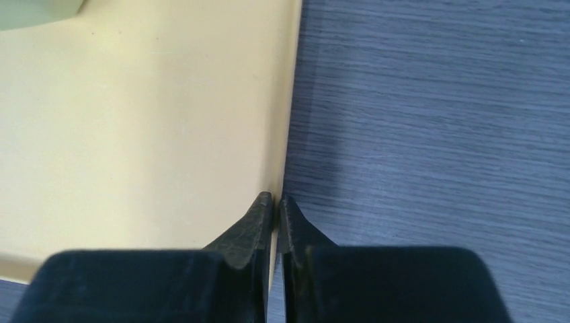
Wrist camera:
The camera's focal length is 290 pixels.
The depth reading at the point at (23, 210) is 17.4 cm.
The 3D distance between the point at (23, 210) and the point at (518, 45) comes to 26.9 cm.
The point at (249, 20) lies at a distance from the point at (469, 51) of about 9.4 cm.
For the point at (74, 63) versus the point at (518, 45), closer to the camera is the point at (518, 45).
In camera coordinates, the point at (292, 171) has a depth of 14.5 cm.
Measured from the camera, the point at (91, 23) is 13.5 cm away.
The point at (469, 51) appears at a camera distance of 11.9 cm.
